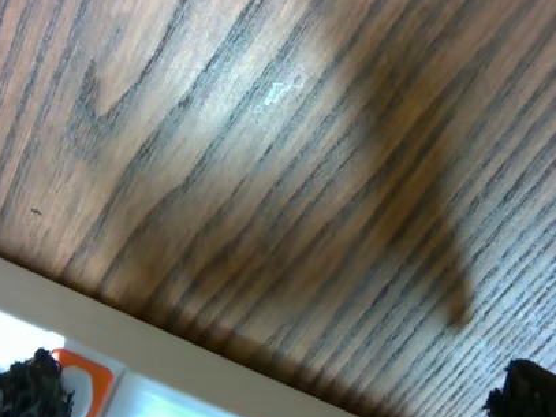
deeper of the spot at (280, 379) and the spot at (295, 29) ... the spot at (280, 379)
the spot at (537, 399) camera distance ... 81 millimeters
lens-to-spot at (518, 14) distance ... 87 millimeters
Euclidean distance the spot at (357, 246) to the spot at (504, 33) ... 55 millimeters
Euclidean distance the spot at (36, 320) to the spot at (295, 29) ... 88 millimeters
